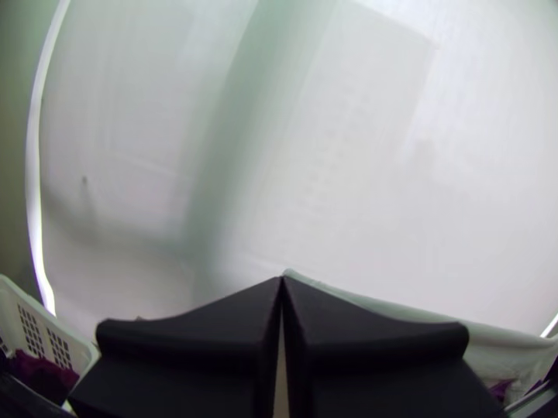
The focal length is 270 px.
Pixel (164, 224) is how far from the camera?
Answer: Roughly 20.0 in
Do you think pixel (433, 39) or pixel (85, 108) is closer to the camera?
Answer: Pixel (433, 39)
Estimate the distance between the camera and pixel (378, 231).
Answer: Roughly 19.5 in
Using depth, how far is pixel (378, 231) from pixel (117, 30)?
Answer: Roughly 26.0 in
